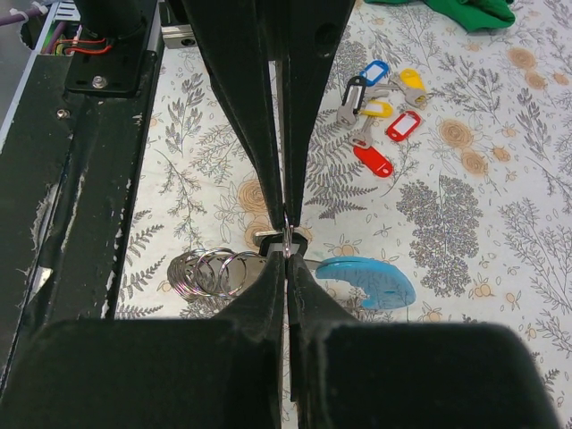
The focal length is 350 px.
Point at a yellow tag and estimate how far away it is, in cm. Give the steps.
Location: (376, 107)
Endpoints: (364, 107), (393, 110)
Size in the image = √((393 − 364)² + (110 − 107)²) = 29 px
True size ≈ 3.4 cm
Depth = focal length × true size / size in the image = 350 × 3.4 / 29 = 41.0 cm
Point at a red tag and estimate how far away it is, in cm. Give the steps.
Location: (370, 156)
Endpoints: (360, 147), (389, 174)
Size in the image = √((389 − 360)² + (174 − 147)²) = 40 px
True size ≈ 4.1 cm
Depth = focal length × true size / size in the image = 350 × 4.1 / 40 = 35.9 cm
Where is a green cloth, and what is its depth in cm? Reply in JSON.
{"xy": [474, 13], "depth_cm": 45.8}
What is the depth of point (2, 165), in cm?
31.7
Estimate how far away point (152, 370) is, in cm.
3.1
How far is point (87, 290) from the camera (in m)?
0.283
